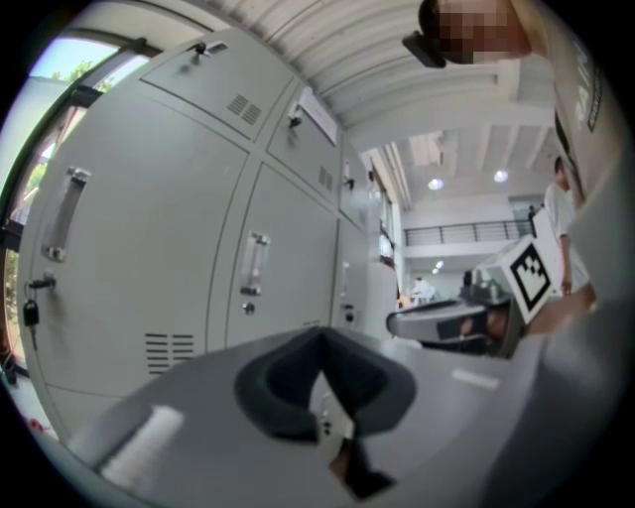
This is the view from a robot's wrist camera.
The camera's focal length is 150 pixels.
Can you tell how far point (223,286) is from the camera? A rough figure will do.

0.20 m

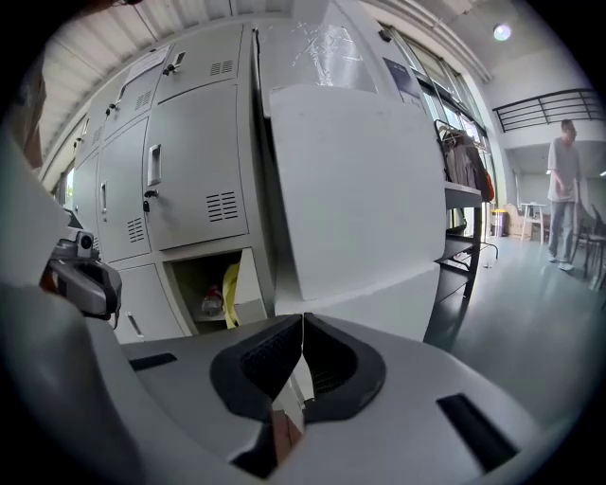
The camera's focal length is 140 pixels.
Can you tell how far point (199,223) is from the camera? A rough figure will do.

0.29 m

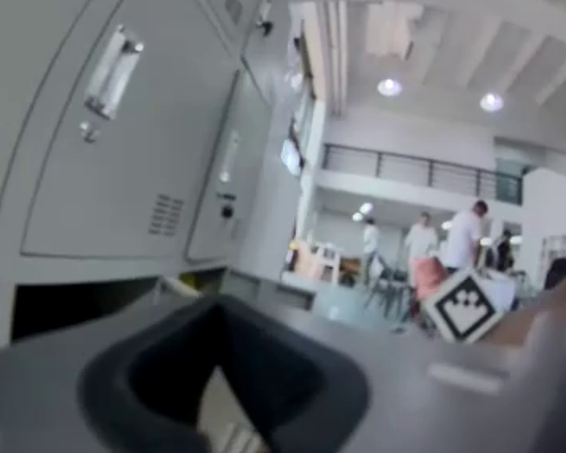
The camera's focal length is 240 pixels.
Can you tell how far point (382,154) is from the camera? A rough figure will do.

6.28 m

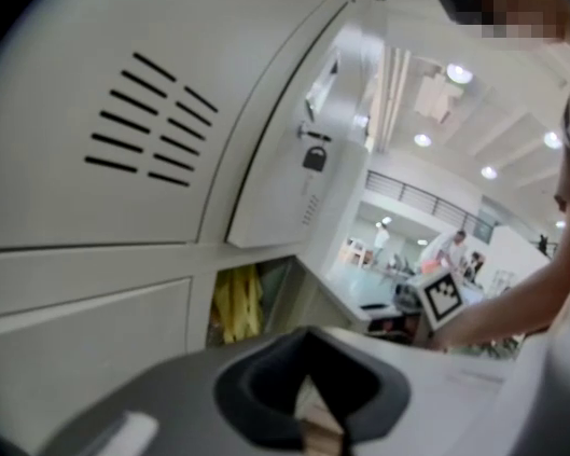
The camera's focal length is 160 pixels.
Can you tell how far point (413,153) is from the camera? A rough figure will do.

4.80 m

